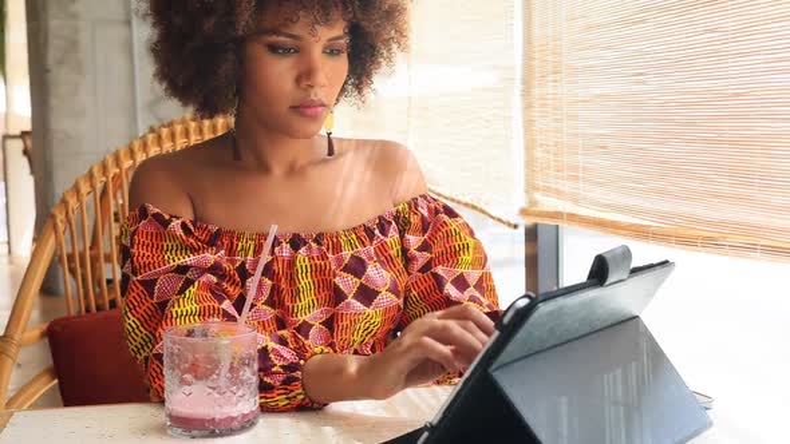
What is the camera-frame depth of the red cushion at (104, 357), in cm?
129.1
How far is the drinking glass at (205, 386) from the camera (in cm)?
68.4
